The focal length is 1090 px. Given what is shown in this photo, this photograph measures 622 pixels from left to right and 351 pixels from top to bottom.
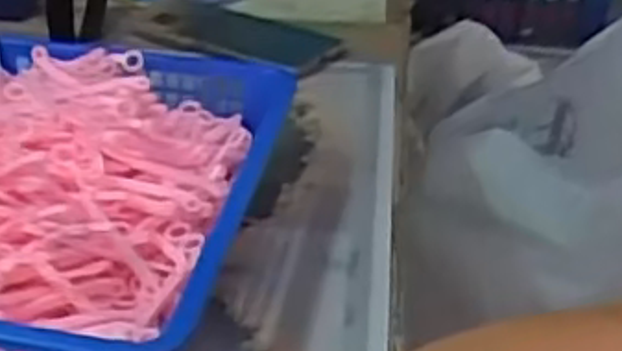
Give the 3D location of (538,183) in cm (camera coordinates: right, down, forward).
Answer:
(18.2, 0.7, 89.2)

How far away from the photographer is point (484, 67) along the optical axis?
142.1cm

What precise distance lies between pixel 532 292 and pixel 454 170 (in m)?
0.118

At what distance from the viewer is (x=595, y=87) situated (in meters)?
1.081

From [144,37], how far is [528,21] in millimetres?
888

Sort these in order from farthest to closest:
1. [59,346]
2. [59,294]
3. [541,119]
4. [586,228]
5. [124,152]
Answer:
[541,119]
[586,228]
[124,152]
[59,294]
[59,346]

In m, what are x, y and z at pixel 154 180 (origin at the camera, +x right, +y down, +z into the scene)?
(-0.078, 0.002, 0.541)

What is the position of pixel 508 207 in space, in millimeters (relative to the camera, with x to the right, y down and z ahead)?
(157, 26, 882)

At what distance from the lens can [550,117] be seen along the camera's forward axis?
114.6cm

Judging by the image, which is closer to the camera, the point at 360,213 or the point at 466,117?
the point at 360,213

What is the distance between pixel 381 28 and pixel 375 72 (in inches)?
4.15

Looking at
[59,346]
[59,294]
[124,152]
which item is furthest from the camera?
[124,152]

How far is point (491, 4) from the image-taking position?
1.602m

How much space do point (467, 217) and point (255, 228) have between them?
0.313 m

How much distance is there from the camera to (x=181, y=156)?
0.573m

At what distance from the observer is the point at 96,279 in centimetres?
49.9

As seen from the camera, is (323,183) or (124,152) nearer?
(124,152)

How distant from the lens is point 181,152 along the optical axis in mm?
576

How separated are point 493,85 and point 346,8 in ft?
1.644

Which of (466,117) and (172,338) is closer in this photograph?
(172,338)

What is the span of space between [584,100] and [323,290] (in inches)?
23.34

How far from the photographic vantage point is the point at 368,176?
67.1 centimetres

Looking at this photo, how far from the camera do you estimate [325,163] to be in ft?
2.277
